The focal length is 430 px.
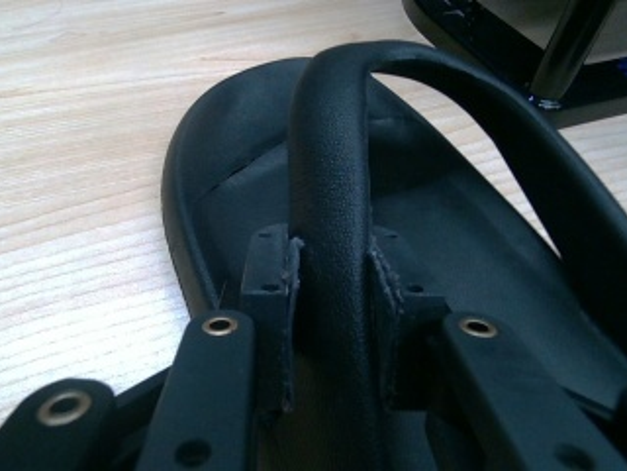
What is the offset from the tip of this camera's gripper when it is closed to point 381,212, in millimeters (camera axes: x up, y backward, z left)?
(17, -69, -27)

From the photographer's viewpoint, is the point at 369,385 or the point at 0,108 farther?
the point at 0,108

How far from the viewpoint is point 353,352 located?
0.086m

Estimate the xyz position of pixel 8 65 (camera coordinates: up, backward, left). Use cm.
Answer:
(10.4, -24.5, 18.6)

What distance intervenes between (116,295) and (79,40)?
20.6cm

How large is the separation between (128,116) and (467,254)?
0.177 m

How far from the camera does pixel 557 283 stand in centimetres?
16.3

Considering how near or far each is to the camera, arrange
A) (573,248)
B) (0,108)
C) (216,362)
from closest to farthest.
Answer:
(216,362) → (573,248) → (0,108)

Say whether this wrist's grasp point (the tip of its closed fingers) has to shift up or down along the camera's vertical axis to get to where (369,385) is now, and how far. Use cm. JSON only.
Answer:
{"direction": "down", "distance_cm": 2.2}

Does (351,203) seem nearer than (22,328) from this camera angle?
Yes

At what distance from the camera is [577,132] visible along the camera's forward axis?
215 millimetres

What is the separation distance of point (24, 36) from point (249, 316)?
0.999 ft

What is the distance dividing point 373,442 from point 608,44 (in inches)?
11.56

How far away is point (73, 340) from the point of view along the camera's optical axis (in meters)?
0.138

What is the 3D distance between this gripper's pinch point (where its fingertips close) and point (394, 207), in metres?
0.081

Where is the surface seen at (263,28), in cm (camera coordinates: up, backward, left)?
(13.6, -27.7, 3.3)

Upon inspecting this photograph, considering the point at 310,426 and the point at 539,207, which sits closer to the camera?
the point at 310,426

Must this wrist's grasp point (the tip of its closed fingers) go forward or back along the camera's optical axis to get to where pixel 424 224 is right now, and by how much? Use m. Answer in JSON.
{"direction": "forward", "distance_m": 0.065}

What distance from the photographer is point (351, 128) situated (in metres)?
0.105

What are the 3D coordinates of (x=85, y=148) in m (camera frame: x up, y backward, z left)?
(0.043, -0.199, 0.111)

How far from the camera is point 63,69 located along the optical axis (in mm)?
243

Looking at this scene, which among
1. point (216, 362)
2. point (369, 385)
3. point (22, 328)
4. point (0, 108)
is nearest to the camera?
point (216, 362)

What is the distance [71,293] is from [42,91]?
0.145 meters

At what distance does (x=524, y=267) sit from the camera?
16.8 centimetres

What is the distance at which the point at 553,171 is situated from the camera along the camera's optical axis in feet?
0.560

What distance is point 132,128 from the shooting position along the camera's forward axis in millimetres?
209

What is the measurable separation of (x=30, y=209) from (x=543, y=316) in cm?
20.6
